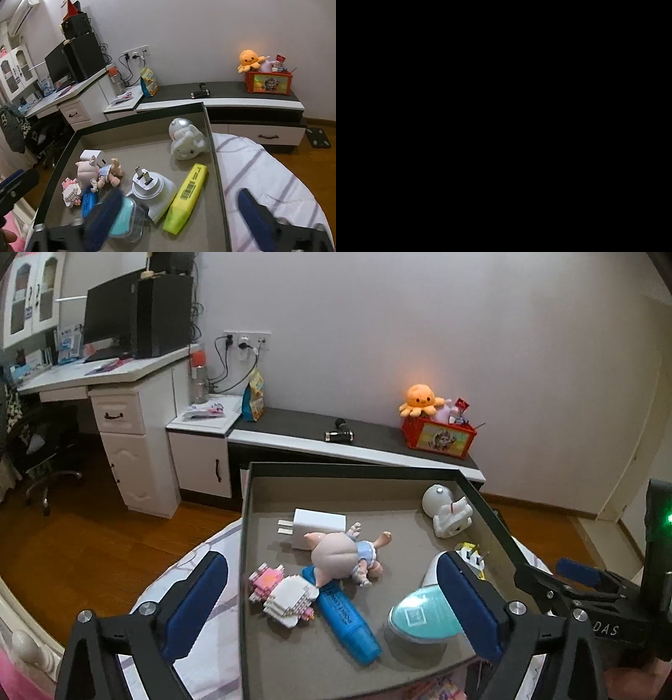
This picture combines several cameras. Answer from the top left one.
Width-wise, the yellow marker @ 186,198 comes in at 1.1 in.
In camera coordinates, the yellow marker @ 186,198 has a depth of 7.2 in.
